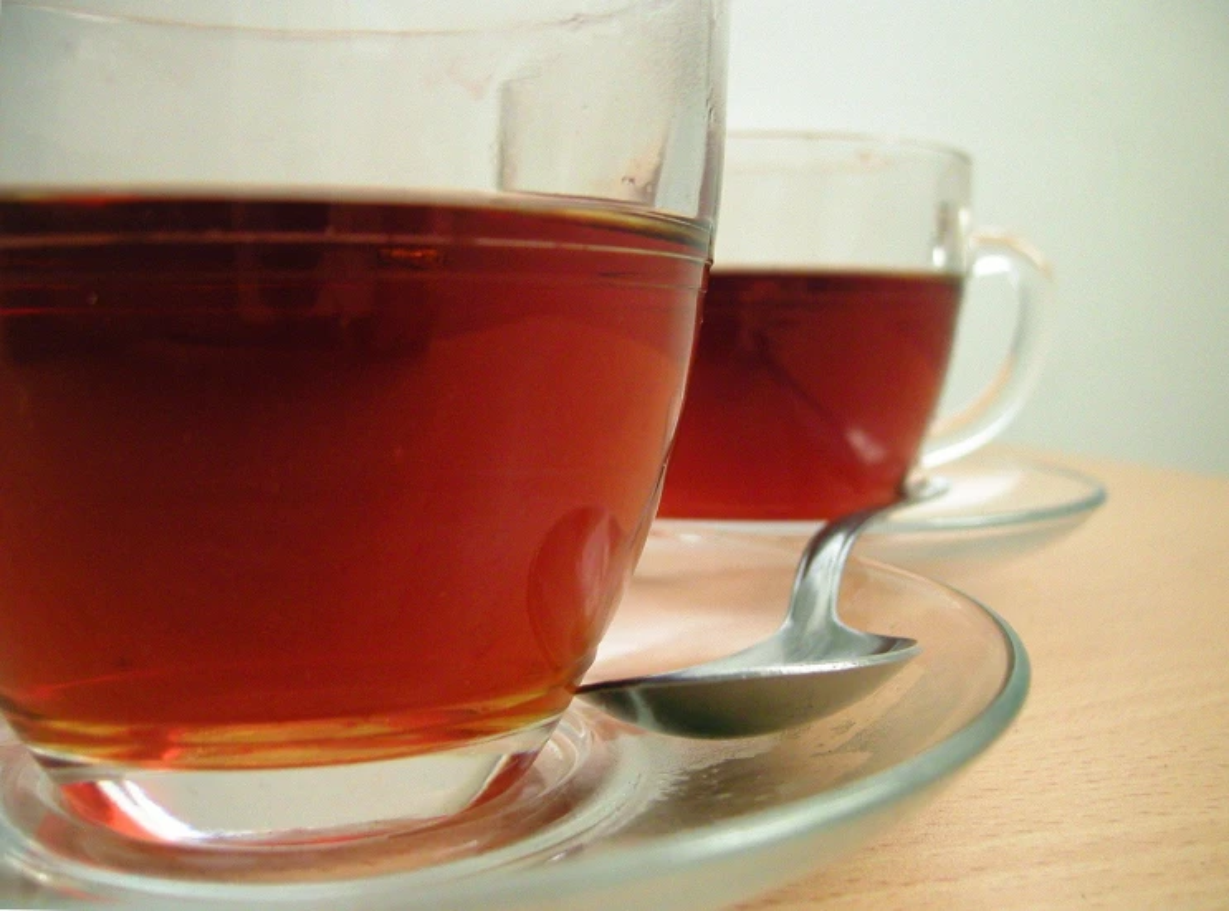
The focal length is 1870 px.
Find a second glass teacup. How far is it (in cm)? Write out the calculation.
Position in the image: (841, 328)
Endpoints: (748, 526), (927, 143)
Span in pixels = sqrt((927 - 748)**2 + (526 - 143)**2) = 423 px
Actual span ~ 8.0 cm
Depth = focal length * actual span / span in pixels = 1870 * 8.0 / 423 = 35.4 cm
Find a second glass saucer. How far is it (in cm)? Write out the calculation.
Position in the image: (935, 524)
Endpoints: (647, 551), (1104, 498)
Span in pixels = sqrt((1104 - 647)**2 + (551 - 498)**2) = 460 px
Actual span ~ 8.1 cm
Depth = focal length * actual span / span in pixels = 1870 * 8.1 / 460 = 32.9 cm
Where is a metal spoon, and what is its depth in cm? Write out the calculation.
Position in the image: (774, 663)
Endpoints: (642, 726), (930, 491)
Span in pixels = sqrt((930 - 642)**2 + (726 - 491)**2) = 372 px
Actual span ~ 4.7 cm
Depth = focal length * actual span / span in pixels = 1870 * 4.7 / 372 = 23.6 cm
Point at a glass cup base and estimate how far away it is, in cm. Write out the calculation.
Position in the image: (288, 794)
Endpoints: (50, 804), (536, 754)
Span in pixels = sqrt((536 - 50)**2 + (804 - 754)**2) = 489 px
Actual span ~ 5.6 cm
Depth = focal length * actual span / span in pixels = 1870 * 5.6 / 489 = 21.4 cm
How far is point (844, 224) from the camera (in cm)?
35.1
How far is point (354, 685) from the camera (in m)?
0.21
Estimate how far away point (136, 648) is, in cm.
21.1
